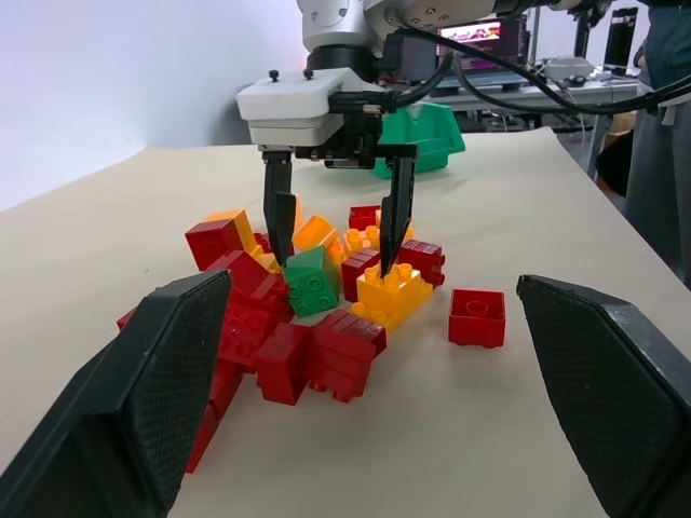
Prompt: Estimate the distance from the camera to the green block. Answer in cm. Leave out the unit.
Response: 27.9

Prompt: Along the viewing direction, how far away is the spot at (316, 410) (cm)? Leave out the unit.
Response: 22.5

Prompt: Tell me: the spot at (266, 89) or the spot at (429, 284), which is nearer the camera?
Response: spot at (266, 89)

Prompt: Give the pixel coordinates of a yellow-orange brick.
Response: (392, 294)

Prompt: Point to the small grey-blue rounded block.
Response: Not found

